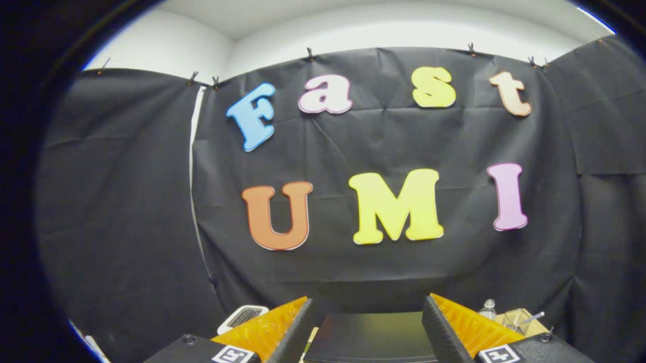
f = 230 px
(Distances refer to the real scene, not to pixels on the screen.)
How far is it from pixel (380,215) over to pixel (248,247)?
60.0 cm.

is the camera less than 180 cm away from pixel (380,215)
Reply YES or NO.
YES.

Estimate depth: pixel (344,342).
38.7 cm.

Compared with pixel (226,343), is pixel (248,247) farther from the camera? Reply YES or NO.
YES.

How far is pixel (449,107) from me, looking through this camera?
82.4 cm.

